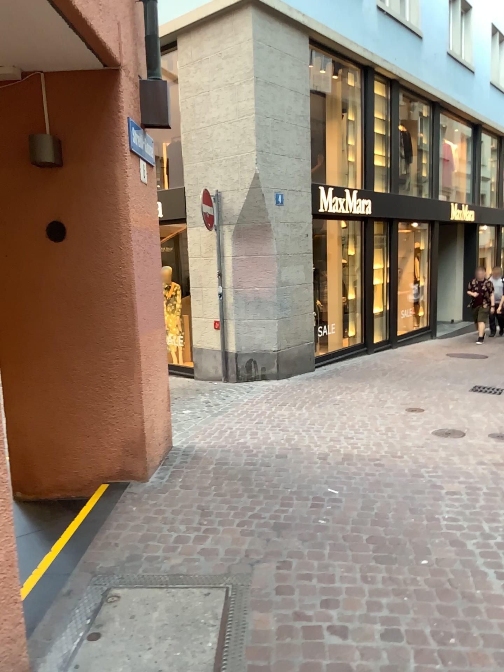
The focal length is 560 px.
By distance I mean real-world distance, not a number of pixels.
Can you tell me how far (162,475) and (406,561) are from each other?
6.23 feet

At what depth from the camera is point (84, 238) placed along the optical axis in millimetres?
3654

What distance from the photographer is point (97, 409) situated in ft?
12.5

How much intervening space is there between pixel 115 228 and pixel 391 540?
8.30 feet

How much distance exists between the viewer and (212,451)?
4594 mm

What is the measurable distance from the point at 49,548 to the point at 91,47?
8.76ft

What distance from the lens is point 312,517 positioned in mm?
3273

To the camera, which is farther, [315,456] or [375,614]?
[315,456]

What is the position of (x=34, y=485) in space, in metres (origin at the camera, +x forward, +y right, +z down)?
(3.89, -1.51, 1.10)

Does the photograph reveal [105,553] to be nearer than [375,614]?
No

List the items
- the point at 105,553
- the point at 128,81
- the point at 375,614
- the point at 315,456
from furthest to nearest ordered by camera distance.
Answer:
the point at 315,456 > the point at 128,81 > the point at 105,553 > the point at 375,614

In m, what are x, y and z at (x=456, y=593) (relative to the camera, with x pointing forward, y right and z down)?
(2.45, 0.91, 1.16)

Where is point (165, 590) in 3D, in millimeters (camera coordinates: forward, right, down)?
(2508, -385, 1179)

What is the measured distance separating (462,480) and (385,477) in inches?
20.2

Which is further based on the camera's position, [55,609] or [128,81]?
[128,81]

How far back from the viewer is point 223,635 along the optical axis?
220 centimetres

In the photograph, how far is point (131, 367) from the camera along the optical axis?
3.87m

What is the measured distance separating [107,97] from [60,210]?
2.55 feet

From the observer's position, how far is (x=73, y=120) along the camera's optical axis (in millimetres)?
3561

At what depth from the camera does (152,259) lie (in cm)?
413

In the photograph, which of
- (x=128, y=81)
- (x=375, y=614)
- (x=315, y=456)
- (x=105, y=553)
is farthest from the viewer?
(x=315, y=456)

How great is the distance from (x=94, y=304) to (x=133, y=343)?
39 centimetres

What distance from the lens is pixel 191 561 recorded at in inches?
109
